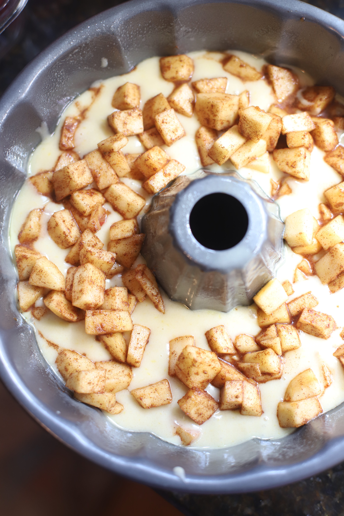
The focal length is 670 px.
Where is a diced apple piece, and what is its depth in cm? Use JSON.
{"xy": [297, 412], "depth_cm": 33.8}
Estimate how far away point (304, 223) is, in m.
0.357
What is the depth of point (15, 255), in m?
0.366
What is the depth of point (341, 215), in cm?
36.7
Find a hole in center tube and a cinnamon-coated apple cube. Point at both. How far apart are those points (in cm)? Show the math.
Hole in center tube: at (218, 221), depth ≈ 36.1 cm
Cinnamon-coated apple cube: at (88, 287), depth ≈ 34.1 cm
Difference in the image plane ≈ 7.6 cm
Depth difference = 36.1 - 34.1 = 2.0 cm
Straight-line distance = √(difference in the image plane² + depth difference²) = √(7.6² + 2.0²) = 7.9 cm
